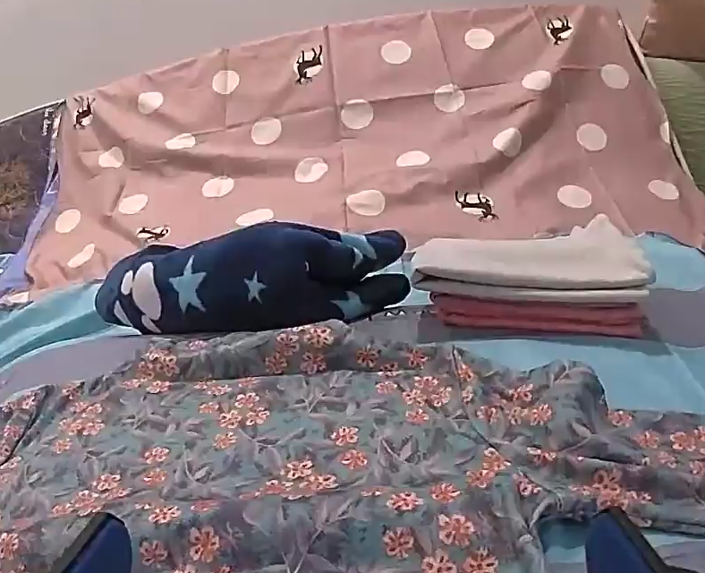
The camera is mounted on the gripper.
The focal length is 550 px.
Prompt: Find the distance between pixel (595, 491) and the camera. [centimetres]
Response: About 26.3 centimetres.

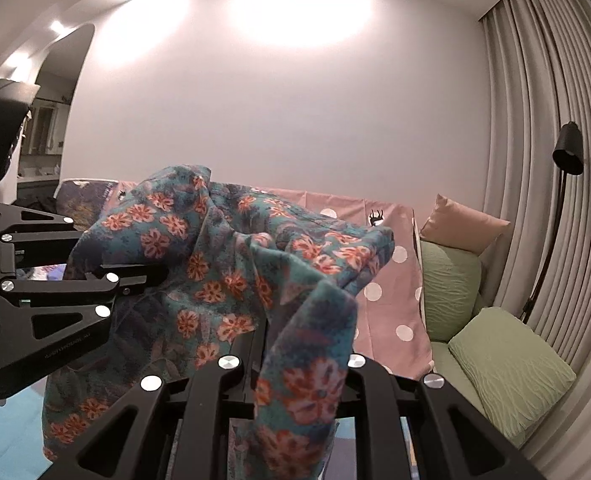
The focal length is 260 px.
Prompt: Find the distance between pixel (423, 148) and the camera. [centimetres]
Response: About 110.6 centimetres.

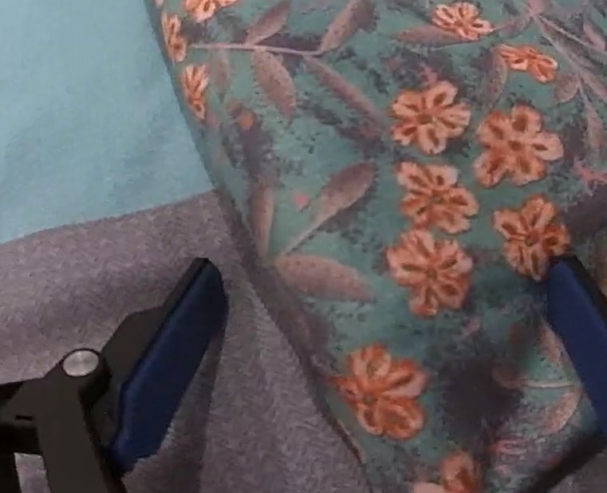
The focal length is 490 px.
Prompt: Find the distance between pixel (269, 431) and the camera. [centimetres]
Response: About 10.1 centimetres.

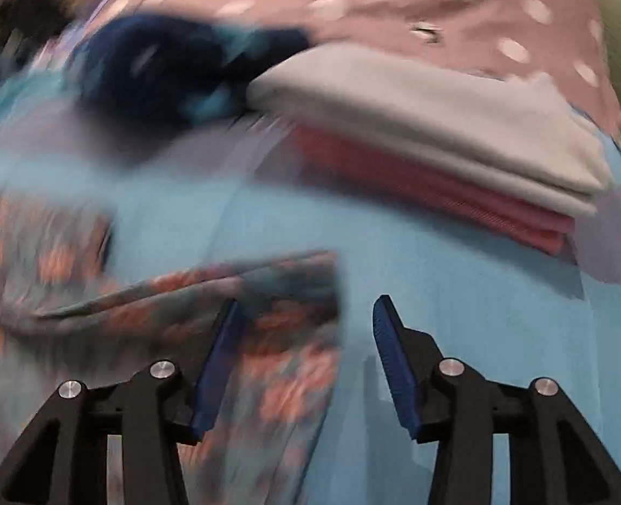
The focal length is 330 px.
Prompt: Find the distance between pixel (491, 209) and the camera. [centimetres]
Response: About 17.6 centimetres.

